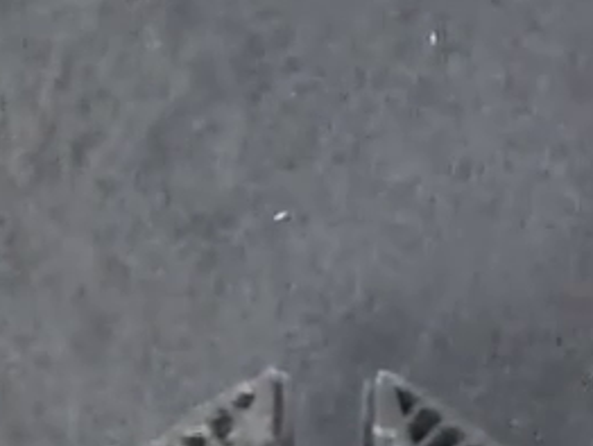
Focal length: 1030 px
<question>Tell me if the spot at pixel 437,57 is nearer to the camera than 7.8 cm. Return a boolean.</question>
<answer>False</answer>
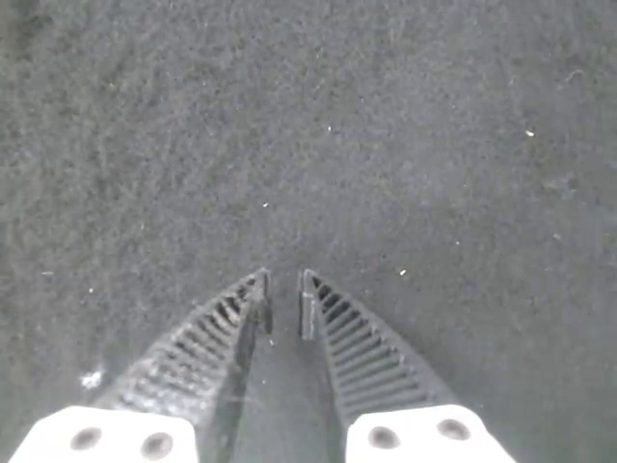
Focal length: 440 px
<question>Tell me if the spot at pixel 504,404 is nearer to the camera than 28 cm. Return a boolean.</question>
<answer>True</answer>
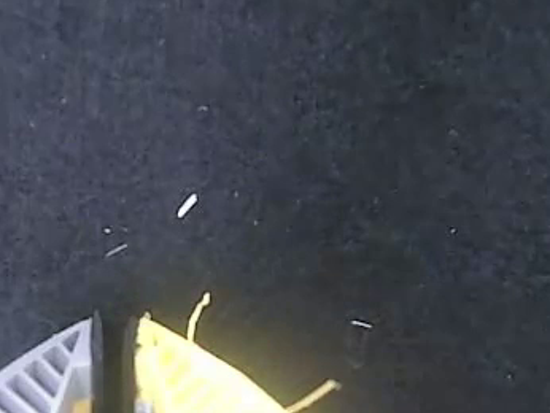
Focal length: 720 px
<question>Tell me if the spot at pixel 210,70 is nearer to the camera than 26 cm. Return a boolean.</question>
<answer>True</answer>
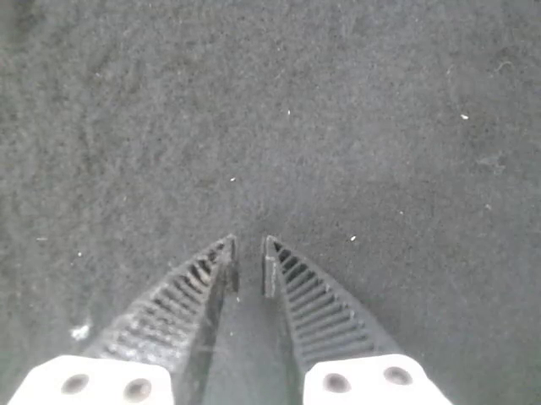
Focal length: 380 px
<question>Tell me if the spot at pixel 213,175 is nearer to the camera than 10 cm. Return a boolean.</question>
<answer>False</answer>
